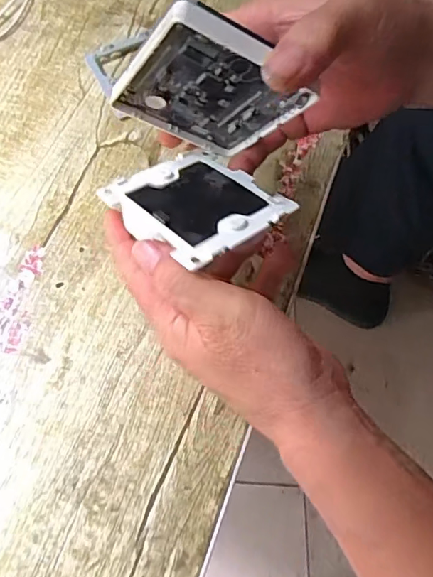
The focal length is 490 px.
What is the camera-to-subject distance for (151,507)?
303 mm

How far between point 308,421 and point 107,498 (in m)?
0.144

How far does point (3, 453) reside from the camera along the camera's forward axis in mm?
310

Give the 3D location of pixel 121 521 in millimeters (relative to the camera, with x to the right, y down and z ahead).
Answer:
(-58, 138, 299)

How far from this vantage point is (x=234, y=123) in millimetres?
283

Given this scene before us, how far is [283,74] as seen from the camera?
0.220 m

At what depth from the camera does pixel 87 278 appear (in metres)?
0.357

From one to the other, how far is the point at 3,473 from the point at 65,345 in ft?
0.286

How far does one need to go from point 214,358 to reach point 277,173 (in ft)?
0.676

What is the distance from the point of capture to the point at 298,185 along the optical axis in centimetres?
39.5

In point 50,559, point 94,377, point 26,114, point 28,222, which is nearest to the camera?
point 50,559

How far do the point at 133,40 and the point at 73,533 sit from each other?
405 mm

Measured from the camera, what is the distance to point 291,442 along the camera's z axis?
0.238 metres

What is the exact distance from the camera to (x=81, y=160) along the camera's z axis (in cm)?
39.9

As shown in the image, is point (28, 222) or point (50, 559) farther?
point (28, 222)

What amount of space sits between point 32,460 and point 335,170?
0.311 metres

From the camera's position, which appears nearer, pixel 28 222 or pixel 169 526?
pixel 169 526

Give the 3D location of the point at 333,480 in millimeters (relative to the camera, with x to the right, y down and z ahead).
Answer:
(51, 85, 231)

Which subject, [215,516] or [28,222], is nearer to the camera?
[215,516]

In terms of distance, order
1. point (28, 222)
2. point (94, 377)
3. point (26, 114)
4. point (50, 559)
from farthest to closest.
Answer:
point (26, 114), point (28, 222), point (94, 377), point (50, 559)

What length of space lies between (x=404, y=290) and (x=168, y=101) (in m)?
0.711

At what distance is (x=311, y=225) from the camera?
38.2cm

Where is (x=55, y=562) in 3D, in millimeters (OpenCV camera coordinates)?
(-94, 158, 289)
